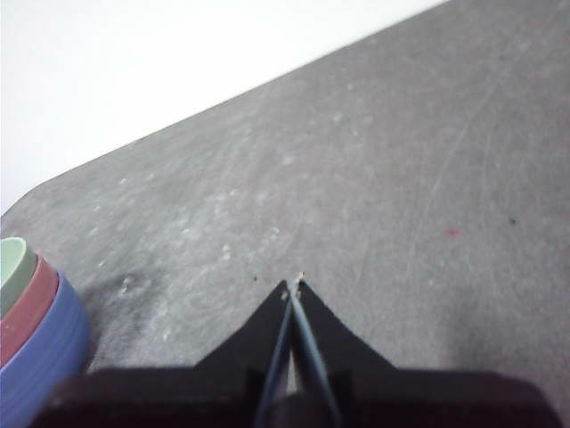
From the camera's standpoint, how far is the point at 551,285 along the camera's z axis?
0.714 feet

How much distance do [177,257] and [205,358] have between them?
13.77 inches

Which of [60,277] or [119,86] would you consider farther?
[119,86]

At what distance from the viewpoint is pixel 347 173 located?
0.392 metres

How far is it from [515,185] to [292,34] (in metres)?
0.546

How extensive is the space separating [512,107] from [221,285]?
29.6cm

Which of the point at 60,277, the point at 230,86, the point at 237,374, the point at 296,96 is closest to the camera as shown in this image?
the point at 237,374

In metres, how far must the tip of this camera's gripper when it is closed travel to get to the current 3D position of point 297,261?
0.194

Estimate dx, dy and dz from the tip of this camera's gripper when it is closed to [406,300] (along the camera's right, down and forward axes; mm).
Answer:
(72, 29, 118)

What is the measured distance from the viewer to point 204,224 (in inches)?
17.66

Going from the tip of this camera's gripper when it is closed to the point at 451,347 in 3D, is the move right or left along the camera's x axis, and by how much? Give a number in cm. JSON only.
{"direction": "right", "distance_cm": 8.6}

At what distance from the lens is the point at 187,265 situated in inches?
15.70

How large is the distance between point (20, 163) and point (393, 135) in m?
0.917

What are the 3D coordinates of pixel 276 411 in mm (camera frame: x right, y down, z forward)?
(-3, 45, 91)

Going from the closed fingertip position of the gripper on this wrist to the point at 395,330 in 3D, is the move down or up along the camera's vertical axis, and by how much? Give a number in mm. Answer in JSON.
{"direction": "down", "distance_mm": 44}

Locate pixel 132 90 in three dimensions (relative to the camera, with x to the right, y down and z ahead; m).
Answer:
(-0.320, -0.245, 0.809)

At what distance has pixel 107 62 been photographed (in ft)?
2.555

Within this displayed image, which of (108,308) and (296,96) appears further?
(296,96)

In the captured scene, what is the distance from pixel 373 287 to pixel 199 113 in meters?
0.637

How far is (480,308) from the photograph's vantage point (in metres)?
0.226

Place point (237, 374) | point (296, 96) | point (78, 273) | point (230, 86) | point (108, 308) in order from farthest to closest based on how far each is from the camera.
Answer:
point (230, 86) > point (296, 96) > point (78, 273) > point (108, 308) > point (237, 374)

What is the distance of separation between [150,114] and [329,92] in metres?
0.438

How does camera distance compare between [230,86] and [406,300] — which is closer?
[406,300]

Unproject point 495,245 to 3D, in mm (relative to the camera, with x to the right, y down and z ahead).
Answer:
(127, 21, 252)

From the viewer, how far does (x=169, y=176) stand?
2.003ft

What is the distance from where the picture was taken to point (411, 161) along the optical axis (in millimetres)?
358

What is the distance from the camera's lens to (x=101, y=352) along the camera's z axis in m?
0.355
